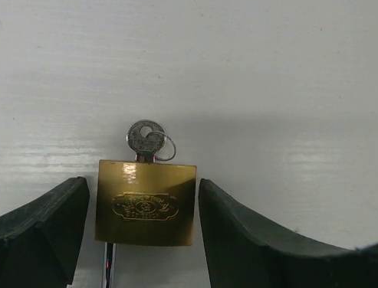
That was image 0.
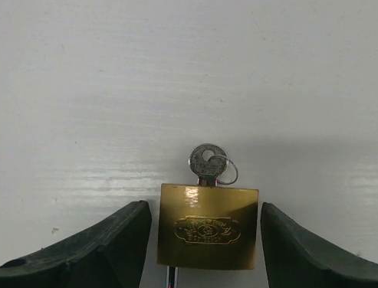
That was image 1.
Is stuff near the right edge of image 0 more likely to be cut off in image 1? yes
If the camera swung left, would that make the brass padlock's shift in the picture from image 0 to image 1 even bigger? yes
